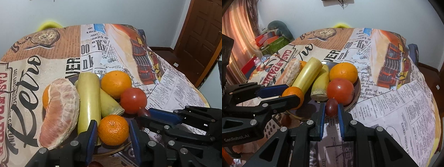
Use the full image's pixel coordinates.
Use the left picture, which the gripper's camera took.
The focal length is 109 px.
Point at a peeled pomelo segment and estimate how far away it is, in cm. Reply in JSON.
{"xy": [60, 113], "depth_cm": 12.4}
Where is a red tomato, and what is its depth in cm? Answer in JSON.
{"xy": [133, 100], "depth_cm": 17.4}
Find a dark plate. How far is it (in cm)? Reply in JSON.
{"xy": [113, 151], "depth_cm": 13.6}
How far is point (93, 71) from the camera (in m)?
0.285
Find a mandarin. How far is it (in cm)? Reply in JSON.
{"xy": [113, 130], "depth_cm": 11.2}
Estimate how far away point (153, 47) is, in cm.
172.5
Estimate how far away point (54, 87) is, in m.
0.135
